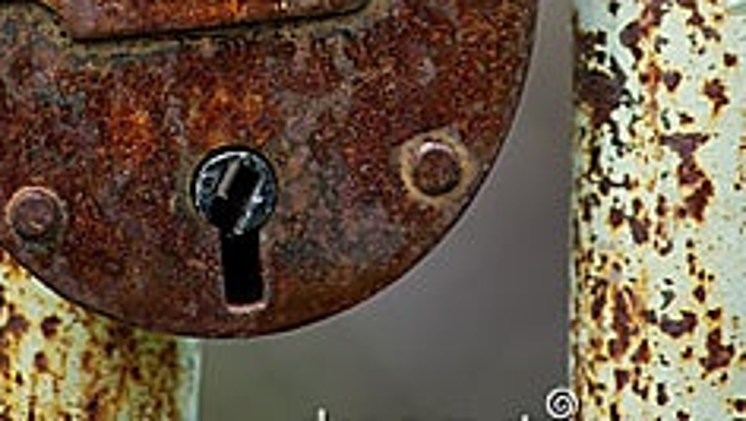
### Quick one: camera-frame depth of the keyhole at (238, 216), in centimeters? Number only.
47.5

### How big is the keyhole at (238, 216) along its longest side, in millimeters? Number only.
20

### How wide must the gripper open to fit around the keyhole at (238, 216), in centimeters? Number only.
0.9

